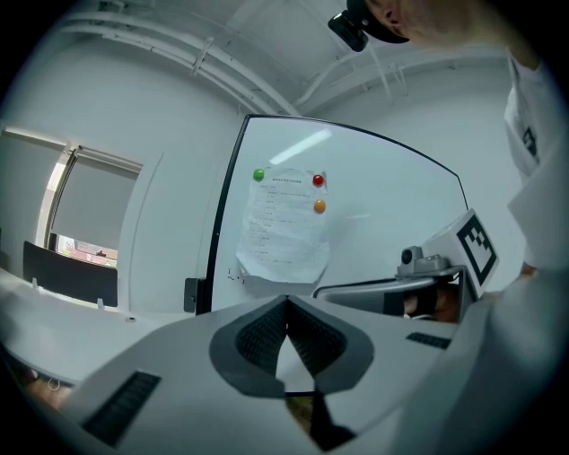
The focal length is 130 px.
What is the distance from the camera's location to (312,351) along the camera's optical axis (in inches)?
2.79

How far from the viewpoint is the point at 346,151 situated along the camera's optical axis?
38.9cm

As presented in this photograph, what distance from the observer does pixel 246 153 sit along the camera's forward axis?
37.3 centimetres

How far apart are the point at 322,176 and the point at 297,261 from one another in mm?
243

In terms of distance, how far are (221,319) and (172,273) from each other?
3.353 ft

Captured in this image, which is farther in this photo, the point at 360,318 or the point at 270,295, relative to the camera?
the point at 270,295

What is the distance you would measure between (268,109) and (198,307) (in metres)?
1.80

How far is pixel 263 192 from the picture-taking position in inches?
13.45

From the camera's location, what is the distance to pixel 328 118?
147.4cm

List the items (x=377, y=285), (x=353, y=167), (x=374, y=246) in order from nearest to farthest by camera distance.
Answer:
(x=377, y=285)
(x=374, y=246)
(x=353, y=167)

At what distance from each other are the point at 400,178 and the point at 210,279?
0.67 meters

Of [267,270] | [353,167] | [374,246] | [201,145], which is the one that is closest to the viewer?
[267,270]

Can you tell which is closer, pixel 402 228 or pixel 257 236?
pixel 257 236

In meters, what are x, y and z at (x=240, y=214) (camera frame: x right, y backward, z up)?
(-0.109, -0.329, 0.034)

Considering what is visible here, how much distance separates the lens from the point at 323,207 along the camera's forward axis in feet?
1.10

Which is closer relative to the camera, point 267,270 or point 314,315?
point 314,315

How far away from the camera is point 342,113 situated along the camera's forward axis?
4.412ft

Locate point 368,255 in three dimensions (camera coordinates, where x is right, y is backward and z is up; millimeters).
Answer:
(217, -315, -72)

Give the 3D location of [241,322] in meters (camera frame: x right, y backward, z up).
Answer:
(-0.023, -0.064, -0.052)

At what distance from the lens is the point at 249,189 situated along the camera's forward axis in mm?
339

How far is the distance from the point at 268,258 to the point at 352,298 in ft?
0.69

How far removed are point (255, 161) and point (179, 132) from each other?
1086 millimetres

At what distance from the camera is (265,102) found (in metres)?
1.18
